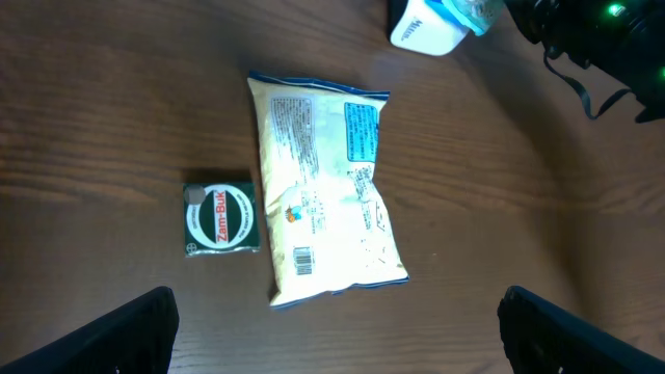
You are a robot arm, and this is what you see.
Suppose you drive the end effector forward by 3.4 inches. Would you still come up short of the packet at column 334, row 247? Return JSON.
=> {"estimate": true}
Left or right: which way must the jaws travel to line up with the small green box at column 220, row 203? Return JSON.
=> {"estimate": "left"}
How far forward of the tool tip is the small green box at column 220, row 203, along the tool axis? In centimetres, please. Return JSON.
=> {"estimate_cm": 18.8}
